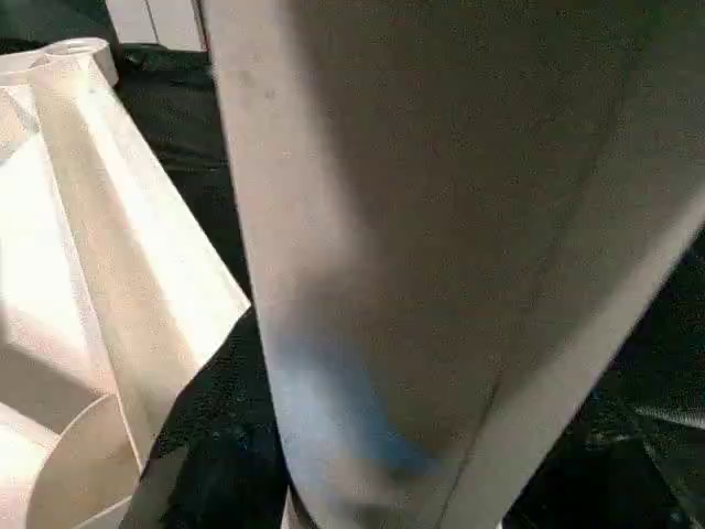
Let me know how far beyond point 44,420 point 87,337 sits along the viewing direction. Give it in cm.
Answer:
around 3.3 cm
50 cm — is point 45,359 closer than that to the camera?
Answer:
yes
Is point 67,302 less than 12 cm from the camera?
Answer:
no
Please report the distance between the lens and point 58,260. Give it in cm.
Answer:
around 26.1 cm
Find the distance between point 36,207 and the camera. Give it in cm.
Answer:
around 29.8 cm
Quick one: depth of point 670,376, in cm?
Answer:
around 22.3 cm
